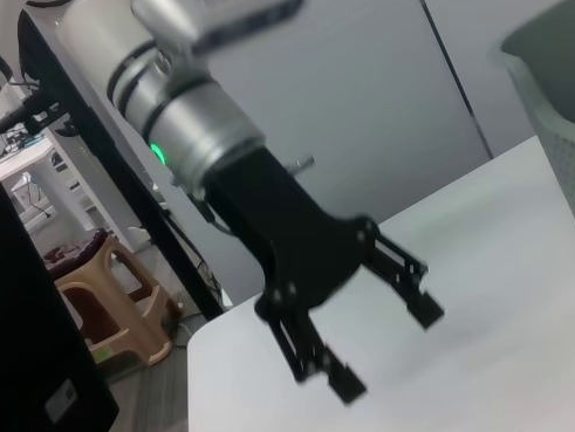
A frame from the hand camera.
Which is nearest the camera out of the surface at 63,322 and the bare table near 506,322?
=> the bare table near 506,322
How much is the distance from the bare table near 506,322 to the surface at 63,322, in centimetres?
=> 60.7 cm
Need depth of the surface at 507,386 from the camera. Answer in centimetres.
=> 47.8 cm
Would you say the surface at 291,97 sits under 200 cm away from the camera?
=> yes
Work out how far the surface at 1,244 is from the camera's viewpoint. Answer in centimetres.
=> 85.4 cm
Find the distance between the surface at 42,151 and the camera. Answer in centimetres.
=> 381.4 cm
